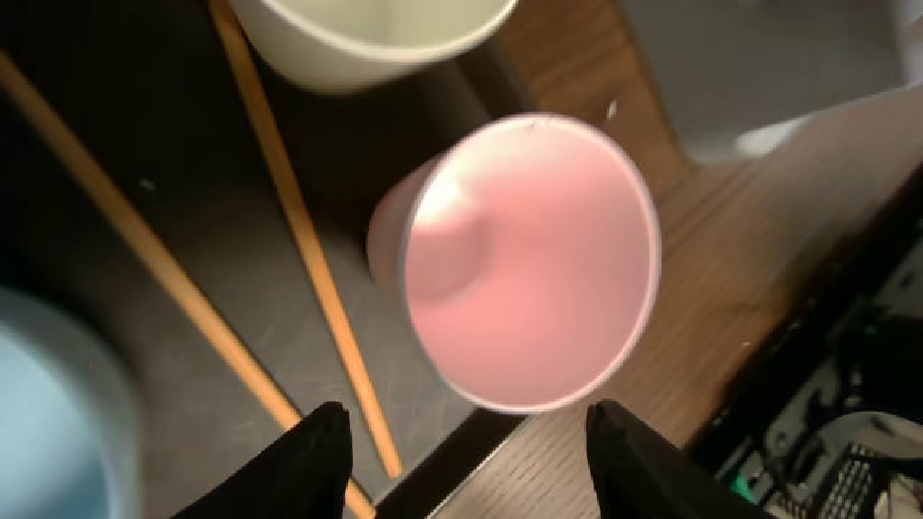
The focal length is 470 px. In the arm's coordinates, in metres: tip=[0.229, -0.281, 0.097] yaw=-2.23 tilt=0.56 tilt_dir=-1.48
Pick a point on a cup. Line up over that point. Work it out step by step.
Cup: pixel (514, 235)
Where the gripper would land: (356, 325)
Offset right in the picture ≈ 0.055 m
Offset up in the picture ≈ 0.036 m
Picture right, in the arm's axes = (cos(yaw), sin(yaw)) = (cos(-2.23), sin(-2.23)) = (-0.612, -0.790)
Picture up, in the arm's axes = (-sin(yaw), cos(yaw)) = (0.790, -0.612)
Move = offset right × picture right + offset up × picture up = 0.055 × (-0.612, -0.790) + 0.036 × (0.790, -0.612) = (-0.005, -0.065) m
Goal = tip + move = (0.229, -0.281) + (-0.005, -0.065) = (0.224, -0.346) m
Distance to move = √((-0.005)² + (-0.065)²) = 0.065 m
Lined up before moving (within 0.02 m)? 0.065 ≥ 0.02, so no
